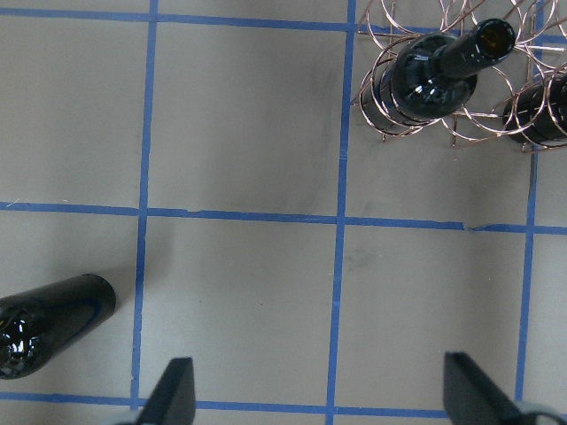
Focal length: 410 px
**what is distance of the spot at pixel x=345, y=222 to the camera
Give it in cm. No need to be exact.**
51 centimetres.

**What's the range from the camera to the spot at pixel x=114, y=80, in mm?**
502 millimetres.

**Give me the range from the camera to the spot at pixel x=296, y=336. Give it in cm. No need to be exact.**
51 centimetres.

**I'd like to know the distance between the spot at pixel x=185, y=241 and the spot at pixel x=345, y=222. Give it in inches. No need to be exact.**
8 inches.

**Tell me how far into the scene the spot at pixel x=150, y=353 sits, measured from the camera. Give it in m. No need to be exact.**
0.51 metres.

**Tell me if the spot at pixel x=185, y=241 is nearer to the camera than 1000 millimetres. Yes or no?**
Yes.

